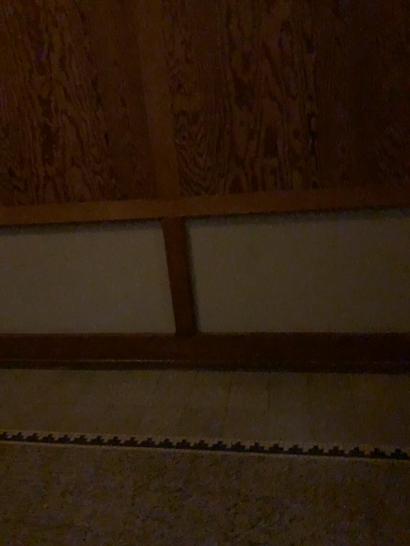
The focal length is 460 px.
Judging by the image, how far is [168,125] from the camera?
2107mm

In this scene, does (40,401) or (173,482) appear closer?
(173,482)

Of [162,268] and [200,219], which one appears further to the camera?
[162,268]

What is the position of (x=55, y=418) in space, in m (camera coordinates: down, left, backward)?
(0.74, 0.73, -2.24)

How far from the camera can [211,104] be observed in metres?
2.04

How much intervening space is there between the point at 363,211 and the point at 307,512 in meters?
1.30

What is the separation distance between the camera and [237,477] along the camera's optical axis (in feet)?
5.92

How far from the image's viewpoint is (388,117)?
6.38 ft

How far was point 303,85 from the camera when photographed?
195 centimetres

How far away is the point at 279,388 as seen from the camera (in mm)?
2330

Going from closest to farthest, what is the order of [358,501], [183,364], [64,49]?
1. [358,501]
2. [64,49]
3. [183,364]

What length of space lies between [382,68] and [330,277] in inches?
37.9

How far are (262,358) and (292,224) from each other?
752mm

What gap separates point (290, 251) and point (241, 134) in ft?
2.03

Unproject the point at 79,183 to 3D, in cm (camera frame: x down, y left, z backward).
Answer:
(-42, 63, -229)

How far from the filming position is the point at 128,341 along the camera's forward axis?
8.48 ft

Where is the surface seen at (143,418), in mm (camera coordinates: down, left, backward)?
(728, 294, -2191)

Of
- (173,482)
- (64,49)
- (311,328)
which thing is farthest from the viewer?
(311,328)

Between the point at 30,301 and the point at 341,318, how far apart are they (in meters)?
1.74

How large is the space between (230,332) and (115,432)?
783 millimetres

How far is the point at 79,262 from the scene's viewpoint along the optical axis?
248 centimetres

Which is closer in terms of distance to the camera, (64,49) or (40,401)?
(64,49)

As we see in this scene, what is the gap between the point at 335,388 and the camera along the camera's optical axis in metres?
2.29
